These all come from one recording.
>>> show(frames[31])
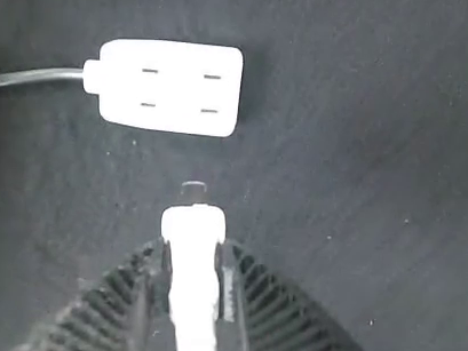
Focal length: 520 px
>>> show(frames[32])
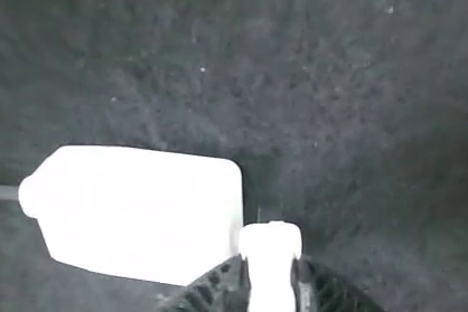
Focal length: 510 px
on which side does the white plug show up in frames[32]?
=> left
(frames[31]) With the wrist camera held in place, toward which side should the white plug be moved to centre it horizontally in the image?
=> right
